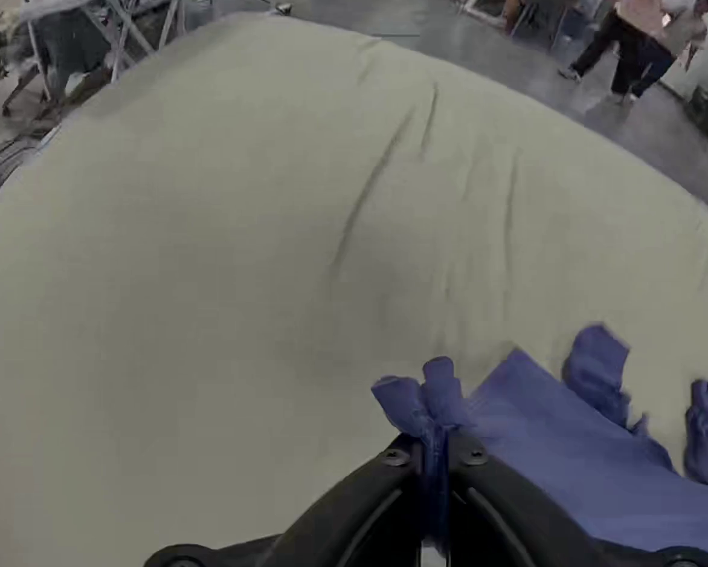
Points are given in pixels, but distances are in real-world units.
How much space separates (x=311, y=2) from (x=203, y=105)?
2.667m

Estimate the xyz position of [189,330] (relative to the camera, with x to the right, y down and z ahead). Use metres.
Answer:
(-0.189, 0.052, 0.369)

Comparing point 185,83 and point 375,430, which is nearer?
point 375,430

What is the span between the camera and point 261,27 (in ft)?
2.657

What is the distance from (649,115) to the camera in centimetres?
268.6

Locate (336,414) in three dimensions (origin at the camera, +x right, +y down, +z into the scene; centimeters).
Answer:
(-2.2, 13.5, 34.3)

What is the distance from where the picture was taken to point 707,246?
617 millimetres

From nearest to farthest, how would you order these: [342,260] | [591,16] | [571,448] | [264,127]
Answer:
[571,448], [342,260], [264,127], [591,16]

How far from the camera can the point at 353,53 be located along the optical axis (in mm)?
759

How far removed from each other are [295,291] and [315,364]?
3.63 inches

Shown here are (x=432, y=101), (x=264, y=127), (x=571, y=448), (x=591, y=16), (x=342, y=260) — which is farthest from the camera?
(x=591, y=16)

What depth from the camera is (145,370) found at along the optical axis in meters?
0.340

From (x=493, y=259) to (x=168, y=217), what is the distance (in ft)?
1.536

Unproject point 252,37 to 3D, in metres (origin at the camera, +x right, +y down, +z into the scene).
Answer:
(-0.308, -0.648, 0.764)

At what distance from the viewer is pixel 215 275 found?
1.335 ft

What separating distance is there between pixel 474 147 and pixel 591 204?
28.1 cm

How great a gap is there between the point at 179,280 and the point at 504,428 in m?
0.402

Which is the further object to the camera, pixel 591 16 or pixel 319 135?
pixel 591 16

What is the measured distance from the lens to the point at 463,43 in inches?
89.31

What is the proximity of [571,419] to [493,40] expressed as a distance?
3.449m

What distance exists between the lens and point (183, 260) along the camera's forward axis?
41.2cm

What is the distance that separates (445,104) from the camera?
2.227 feet

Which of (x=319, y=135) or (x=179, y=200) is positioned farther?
(x=319, y=135)
